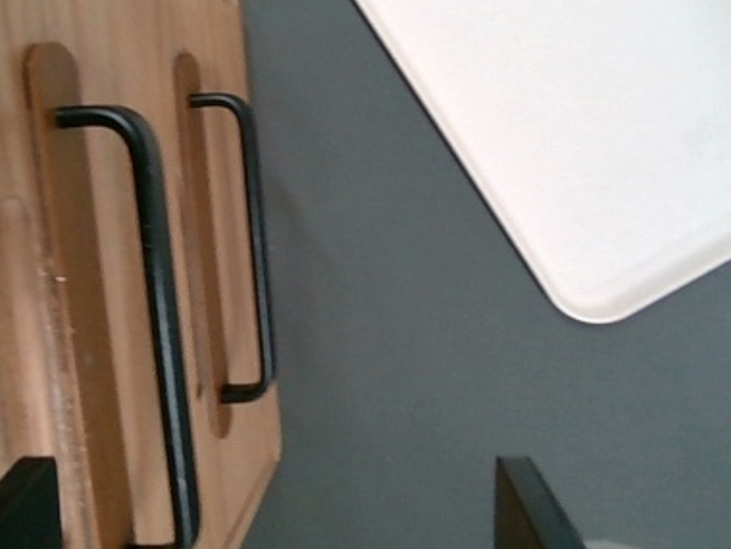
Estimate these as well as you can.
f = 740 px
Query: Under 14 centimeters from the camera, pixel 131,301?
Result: No.
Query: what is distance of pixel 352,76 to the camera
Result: Around 48.8 centimeters.
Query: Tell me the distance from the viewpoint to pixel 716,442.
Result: About 52.3 centimeters from the camera.
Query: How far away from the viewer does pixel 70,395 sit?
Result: 24.4 centimeters, roughly.
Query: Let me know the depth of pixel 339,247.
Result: The camera is 51.9 centimeters from pixel 339,247.
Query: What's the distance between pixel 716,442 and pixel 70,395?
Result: Looks like 44.1 centimeters.
